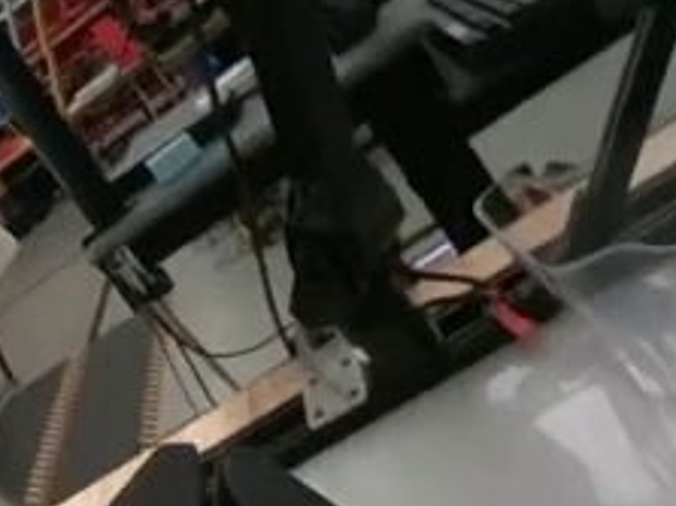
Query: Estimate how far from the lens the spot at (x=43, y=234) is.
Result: 480.9 centimetres
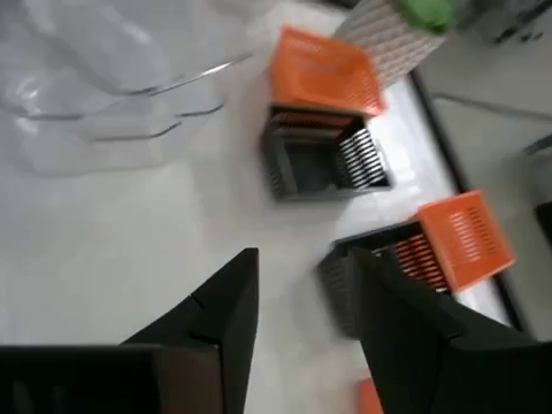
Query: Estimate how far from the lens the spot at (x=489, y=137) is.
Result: 252.4 centimetres
